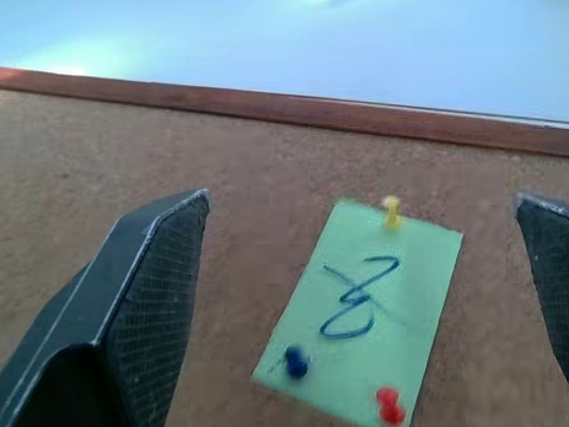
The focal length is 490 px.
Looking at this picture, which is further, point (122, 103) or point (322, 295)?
point (122, 103)

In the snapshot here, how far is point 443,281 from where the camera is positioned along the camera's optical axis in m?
0.181

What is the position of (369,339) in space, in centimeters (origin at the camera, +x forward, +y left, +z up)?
(17.3, -3.0, -4.4)

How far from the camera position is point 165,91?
27.9cm

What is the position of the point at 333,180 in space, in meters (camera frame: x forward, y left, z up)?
(0.221, -0.023, 0.015)

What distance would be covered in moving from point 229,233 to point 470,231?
0.100 m

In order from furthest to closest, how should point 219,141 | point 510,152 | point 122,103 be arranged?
point 122,103
point 219,141
point 510,152

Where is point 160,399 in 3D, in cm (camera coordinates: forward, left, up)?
(7.4, 1.8, -2.8)

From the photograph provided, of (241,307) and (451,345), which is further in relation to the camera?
(241,307)

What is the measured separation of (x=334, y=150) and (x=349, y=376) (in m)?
0.108

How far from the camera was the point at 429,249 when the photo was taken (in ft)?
0.624

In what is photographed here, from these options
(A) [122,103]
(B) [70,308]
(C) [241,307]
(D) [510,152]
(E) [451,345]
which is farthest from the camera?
(A) [122,103]

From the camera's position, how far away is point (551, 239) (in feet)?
0.282

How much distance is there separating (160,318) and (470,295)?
0.134 meters

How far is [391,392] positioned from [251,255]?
0.077 metres

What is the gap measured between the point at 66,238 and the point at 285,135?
0.114 meters

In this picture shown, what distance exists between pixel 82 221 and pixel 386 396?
0.157 m

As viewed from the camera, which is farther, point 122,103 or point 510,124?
point 122,103

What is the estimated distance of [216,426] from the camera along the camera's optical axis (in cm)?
16.4

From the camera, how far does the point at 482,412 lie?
0.152 m

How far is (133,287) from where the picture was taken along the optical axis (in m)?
0.067

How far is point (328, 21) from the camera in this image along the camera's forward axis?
313 mm

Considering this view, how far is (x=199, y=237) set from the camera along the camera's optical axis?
9.8cm
